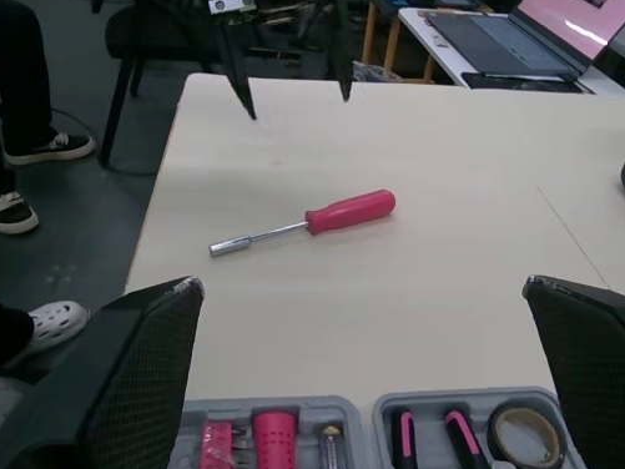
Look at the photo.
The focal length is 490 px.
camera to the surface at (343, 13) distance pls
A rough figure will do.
That's 371 mm.

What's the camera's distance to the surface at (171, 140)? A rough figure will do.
It's roughly 529 mm from the lens.

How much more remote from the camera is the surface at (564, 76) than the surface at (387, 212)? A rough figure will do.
Approximately 556 mm.

